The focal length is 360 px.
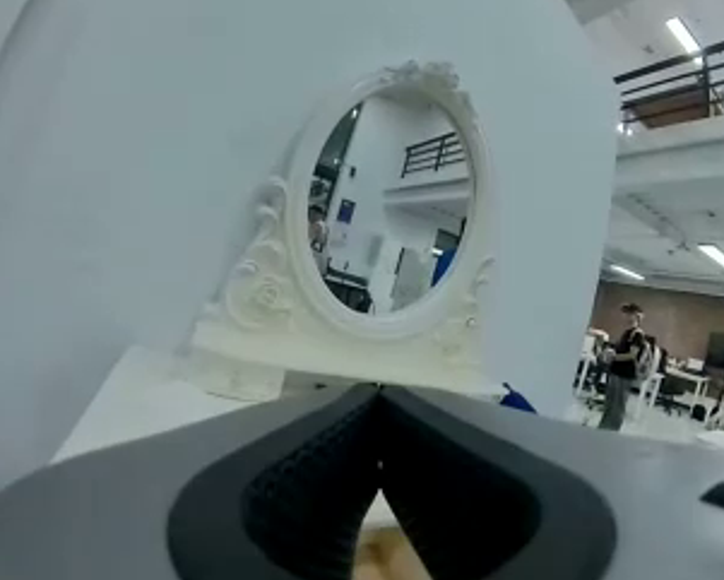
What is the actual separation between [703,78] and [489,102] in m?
3.426

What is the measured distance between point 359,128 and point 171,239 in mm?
488

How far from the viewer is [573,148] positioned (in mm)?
1074

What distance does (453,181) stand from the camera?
36.09 inches

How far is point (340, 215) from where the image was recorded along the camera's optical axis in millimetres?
820

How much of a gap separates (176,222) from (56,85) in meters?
0.401

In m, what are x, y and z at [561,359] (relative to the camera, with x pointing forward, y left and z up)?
(1.184, -0.684, -0.264)

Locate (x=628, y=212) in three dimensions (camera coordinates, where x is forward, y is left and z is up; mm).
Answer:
(3812, -3316, 826)

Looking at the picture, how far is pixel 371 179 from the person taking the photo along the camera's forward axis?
0.836m

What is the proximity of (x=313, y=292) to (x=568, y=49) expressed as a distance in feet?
4.060

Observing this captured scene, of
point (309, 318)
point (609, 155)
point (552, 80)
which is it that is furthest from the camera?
point (609, 155)

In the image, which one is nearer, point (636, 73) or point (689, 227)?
point (636, 73)

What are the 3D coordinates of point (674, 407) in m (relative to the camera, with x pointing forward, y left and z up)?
(5.361, -5.510, -2.398)

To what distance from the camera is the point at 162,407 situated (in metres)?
0.541

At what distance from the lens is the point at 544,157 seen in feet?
3.332

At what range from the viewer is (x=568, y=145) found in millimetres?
1060

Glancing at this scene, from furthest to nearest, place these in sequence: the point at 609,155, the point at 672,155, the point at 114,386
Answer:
the point at 672,155 > the point at 609,155 > the point at 114,386

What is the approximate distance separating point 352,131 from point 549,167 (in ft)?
2.198

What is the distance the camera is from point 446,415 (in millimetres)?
95

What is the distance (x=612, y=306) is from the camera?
22.448ft

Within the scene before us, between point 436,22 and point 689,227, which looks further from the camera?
point 689,227

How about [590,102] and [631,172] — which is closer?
[590,102]

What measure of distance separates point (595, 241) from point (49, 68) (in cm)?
169.0
